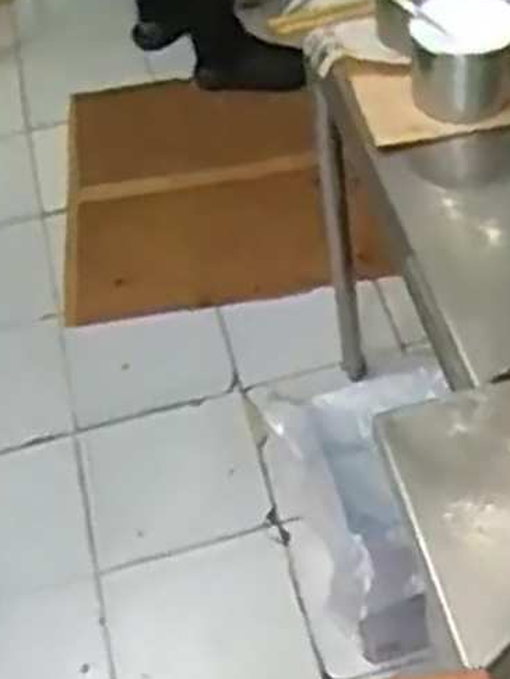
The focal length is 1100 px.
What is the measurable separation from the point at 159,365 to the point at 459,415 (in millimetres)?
1107

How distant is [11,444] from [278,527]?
1.614ft

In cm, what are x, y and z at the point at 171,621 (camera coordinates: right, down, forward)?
(-12.4, 41.5, 160.1)

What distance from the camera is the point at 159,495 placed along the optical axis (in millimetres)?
1793

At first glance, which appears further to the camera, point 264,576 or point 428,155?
point 264,576

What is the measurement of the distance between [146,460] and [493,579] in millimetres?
979

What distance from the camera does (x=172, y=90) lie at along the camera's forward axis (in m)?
2.366

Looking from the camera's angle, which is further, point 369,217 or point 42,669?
point 369,217

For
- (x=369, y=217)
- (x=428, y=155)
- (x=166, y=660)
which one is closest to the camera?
(x=428, y=155)

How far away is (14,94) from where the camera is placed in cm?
237.4

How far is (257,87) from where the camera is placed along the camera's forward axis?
2366 mm

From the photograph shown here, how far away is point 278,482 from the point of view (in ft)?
5.560

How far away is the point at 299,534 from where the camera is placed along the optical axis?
164.6 cm

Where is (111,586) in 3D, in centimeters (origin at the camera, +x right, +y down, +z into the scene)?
(-21.6, 37.1, 164.5)

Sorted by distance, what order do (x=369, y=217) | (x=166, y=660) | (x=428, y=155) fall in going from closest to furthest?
1. (x=428, y=155)
2. (x=166, y=660)
3. (x=369, y=217)

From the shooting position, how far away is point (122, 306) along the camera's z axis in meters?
1.961

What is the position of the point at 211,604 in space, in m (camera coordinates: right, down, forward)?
(-0.065, 0.395, 1.617)

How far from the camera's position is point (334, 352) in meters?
1.841

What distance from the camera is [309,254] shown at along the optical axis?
2.347m

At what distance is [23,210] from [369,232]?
0.809 m

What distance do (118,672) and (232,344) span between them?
0.591 meters

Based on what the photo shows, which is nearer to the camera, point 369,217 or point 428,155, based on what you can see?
point 428,155

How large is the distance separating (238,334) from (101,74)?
2.537 ft
